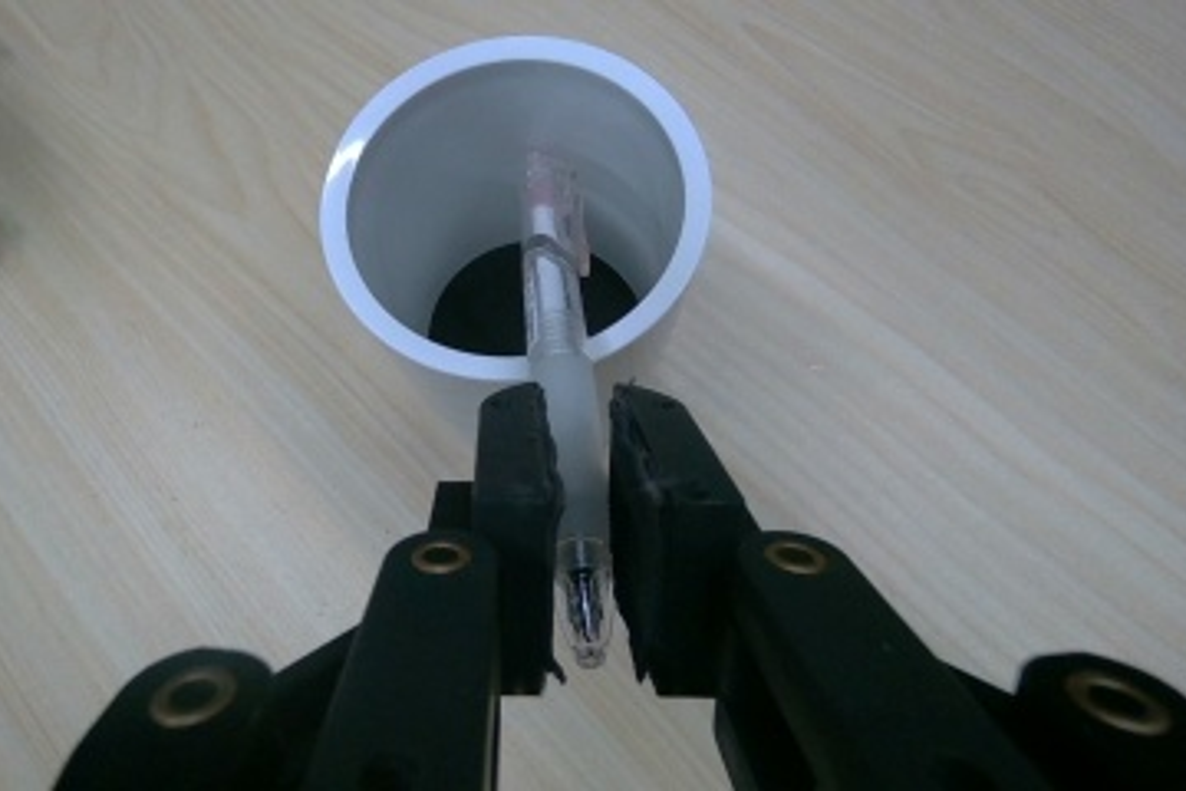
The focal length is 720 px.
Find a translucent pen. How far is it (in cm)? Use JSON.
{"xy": [555, 238], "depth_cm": 14.0}
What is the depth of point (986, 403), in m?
0.23
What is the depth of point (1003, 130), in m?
0.26
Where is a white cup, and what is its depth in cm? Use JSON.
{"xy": [505, 97], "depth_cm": 18.0}
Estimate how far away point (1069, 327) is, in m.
0.23
